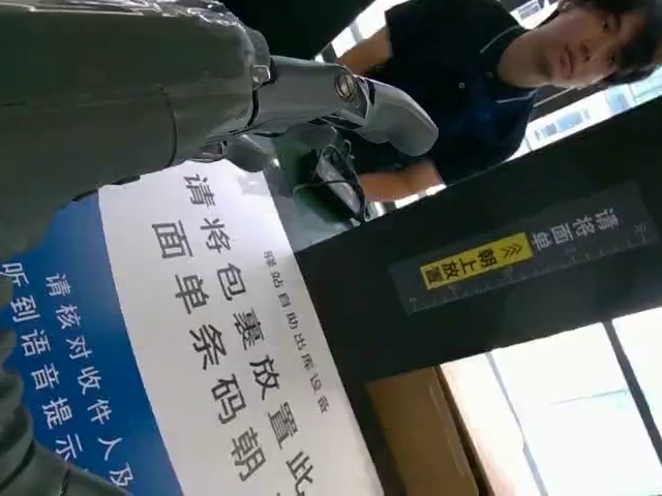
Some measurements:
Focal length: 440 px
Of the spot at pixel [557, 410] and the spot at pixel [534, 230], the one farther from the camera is the spot at pixel [557, 410].
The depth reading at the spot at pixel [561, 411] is 3.276 m.
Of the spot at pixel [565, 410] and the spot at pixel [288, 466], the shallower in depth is the spot at pixel [288, 466].
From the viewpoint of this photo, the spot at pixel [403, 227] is 0.404 m away.
